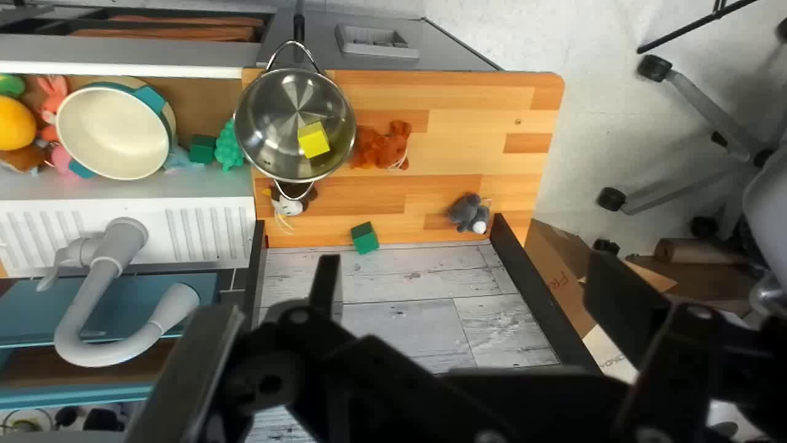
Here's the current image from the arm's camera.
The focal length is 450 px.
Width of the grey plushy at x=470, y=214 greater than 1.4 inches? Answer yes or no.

Yes

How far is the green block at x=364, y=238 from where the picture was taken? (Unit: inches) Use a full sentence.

Relative to the camera, the green block at x=364, y=238 sits at a depth of 25.1 inches.

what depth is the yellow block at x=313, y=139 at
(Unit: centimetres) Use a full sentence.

Seen from the camera, the yellow block at x=313, y=139 lies at a depth of 54.0 centimetres.

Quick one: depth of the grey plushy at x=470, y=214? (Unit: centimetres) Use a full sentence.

The grey plushy at x=470, y=214 appears at a camera distance of 63.1 centimetres.

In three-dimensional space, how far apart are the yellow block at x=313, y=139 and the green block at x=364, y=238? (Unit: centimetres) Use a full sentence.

The distance of the yellow block at x=313, y=139 from the green block at x=364, y=238 is about 16.5 centimetres.

